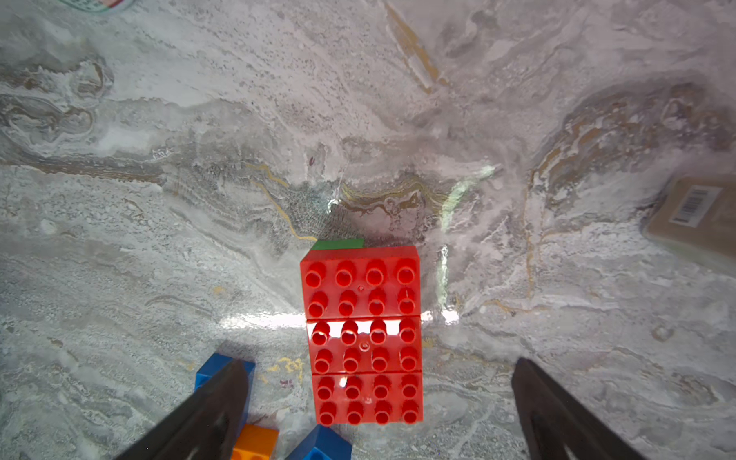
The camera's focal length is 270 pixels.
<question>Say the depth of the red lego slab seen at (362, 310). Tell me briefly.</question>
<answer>Looks like 15.3 cm.</answer>
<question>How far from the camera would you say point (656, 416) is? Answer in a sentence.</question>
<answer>It's roughly 20.1 cm from the lens.</answer>
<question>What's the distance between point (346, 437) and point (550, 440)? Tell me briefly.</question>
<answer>Close to 18.5 cm.</answer>
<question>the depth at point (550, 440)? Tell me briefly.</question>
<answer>Close to 7.6 cm.</answer>
